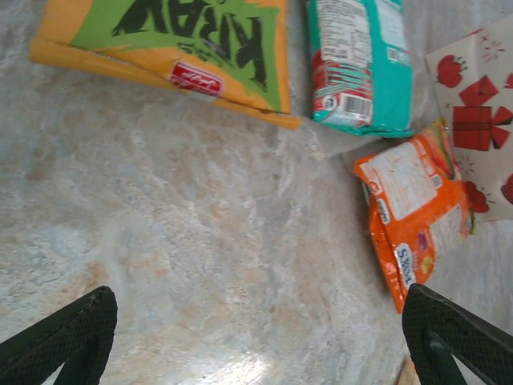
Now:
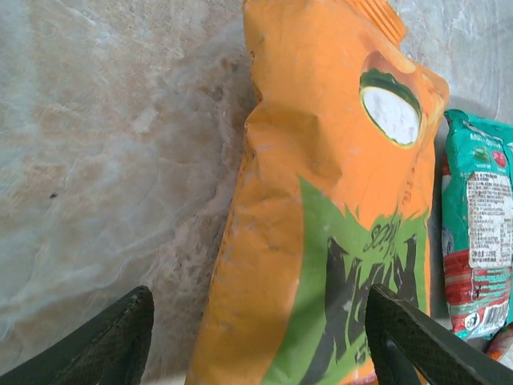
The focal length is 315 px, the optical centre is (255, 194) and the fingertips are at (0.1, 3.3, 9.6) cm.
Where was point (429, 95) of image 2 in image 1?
out of view
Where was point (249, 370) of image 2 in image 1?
[69, 9]
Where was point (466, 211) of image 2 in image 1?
[318, 20]
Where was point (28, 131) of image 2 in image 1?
out of view
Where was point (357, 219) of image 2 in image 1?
out of view
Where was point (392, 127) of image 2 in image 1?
out of view
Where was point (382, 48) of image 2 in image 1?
out of view
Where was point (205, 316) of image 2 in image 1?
out of view
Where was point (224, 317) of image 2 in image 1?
out of view
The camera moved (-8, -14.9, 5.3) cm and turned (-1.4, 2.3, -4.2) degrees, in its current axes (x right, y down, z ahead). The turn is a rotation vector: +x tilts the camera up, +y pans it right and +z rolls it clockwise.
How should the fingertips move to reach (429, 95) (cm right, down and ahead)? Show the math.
Match in image 1: out of view, so can't triangulate
Estimated depth ≈ 12.3 cm
Right of the camera = (x - centre x) · depth / focal length = (429 - 255) · 12.3 / 315 = 6.8 cm
Down from the camera = (y - centre y) · depth / focal length = (95 - 194) · 12.3 / 315 = -3.9 cm
From the fingertips = (right, down, depth) - fingertips = (6.8, -3.9, 12.3) - (0.1, 3.3, 9.6) = (6.7, -7.2, 2.7) cm
Between the fingers? no
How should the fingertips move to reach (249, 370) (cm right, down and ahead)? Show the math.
Match in image 1: (69, 9)
Lens distortion: small
With the camera's turn undone = (69, 9) rotated by (1.4, -2.3, 4.2) degrees = (64, -20)
Disparity in y = -20 - 370 = -390 px
Pixels from centre = -20 - 194 = -214 px
Depth = (focal length · move down - pixels from centre · move ahead) / disparity = (315 · (-14.9) - (-214) · 5.3) / (-390) = (-4693.5 - (-1134.2)) / (-390) = -3559.3 / (-390) = 9.1 cm
Right of the camera = (x - centre x) · depth / focal length = (249 - 255) · 9.1 / 315 = -0.2 cm
Down from the camera = (y - centre y) · depth / focal length = (370 - 194) · 9.1 / 315 = 5.1 cm
From the fingertips = (right, down, depth) - fingertips = (-0.2, 5.1, 9.1) - (0.1, 3.3, 9.6) = (-0.3, 1.8, -0.5) cm
Between the fingers? maybe
